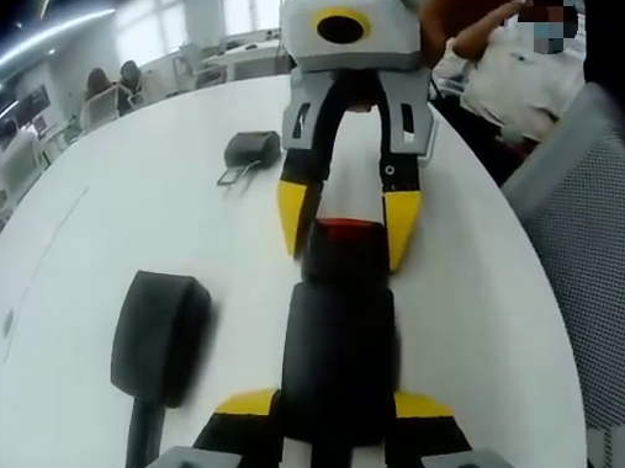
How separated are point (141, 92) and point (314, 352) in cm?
386.7

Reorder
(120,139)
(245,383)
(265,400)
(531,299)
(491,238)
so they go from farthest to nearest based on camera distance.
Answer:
(120,139) > (491,238) > (531,299) > (245,383) > (265,400)

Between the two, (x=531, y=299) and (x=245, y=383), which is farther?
(x=531, y=299)

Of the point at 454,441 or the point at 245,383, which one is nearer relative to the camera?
the point at 454,441

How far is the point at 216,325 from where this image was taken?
138 mm

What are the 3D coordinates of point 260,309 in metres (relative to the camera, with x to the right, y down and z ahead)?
(-0.030, 0.043, 0.145)

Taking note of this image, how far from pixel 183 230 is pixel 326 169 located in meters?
0.12

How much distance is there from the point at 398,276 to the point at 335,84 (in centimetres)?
13.6

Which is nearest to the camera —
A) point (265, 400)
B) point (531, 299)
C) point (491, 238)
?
point (265, 400)

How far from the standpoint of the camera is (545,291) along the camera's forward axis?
0.14 metres

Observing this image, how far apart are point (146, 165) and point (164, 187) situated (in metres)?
0.09

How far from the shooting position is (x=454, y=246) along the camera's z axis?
0.17 meters

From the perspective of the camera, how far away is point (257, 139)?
0.25 meters

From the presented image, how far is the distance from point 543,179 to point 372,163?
7.19 inches

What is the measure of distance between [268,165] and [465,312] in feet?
0.70

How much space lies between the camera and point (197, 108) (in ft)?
1.48

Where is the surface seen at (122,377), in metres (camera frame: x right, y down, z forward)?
(-0.103, 0.071, 0.096)

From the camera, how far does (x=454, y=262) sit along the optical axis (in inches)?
6.40

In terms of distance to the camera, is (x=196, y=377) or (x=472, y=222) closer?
(x=196, y=377)

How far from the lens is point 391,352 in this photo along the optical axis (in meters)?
0.10

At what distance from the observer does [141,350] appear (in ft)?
0.34

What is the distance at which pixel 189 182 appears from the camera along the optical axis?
0.803 ft

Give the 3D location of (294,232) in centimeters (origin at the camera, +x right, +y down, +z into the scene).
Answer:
(-1.2, -0.1, 16.7)
